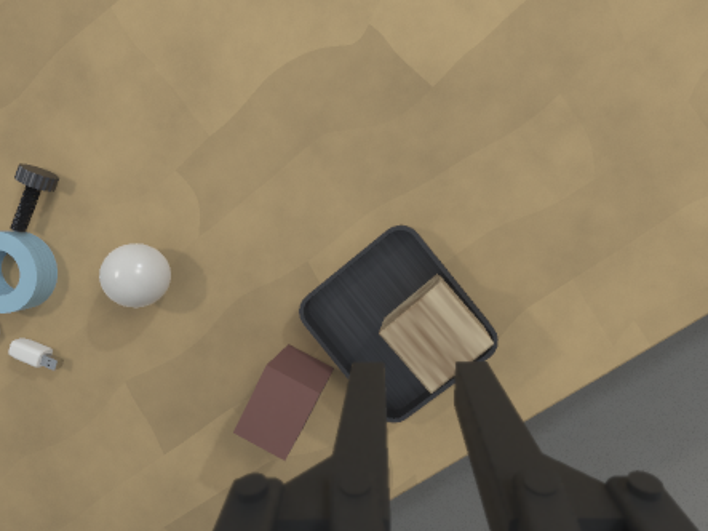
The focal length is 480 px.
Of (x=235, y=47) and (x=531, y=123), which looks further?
(x=235, y=47)

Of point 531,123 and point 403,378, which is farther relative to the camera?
point 403,378

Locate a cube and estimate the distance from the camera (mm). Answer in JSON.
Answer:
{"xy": [433, 333], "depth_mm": 271}

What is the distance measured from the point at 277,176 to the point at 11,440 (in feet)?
0.955

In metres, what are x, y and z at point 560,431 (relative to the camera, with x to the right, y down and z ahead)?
(0.354, 0.284, 0.800)

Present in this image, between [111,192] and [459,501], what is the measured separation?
733mm

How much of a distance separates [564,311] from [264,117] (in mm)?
238

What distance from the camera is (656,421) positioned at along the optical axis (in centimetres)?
67.2

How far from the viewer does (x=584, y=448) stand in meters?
0.719

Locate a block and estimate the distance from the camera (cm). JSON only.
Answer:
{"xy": [283, 400], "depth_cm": 28.9}

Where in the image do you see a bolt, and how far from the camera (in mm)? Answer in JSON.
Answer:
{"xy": [32, 194], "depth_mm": 337}

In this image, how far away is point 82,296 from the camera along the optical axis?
1.166ft

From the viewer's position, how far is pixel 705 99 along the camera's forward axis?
284 mm

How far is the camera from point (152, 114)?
33.5 cm

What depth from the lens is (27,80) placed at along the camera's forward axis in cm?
34.5

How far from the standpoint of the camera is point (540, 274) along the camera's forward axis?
1.010 ft

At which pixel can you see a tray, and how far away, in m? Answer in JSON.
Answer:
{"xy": [368, 301], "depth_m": 0.323}

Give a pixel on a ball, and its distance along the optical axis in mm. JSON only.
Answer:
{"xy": [135, 275], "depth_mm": 305}

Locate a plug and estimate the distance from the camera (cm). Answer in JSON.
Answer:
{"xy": [34, 354], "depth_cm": 35.0}

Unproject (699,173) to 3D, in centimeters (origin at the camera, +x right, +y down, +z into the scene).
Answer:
(21.5, -5.7, 28.9)

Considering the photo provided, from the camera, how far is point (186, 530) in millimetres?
362

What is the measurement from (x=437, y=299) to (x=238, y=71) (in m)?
0.202
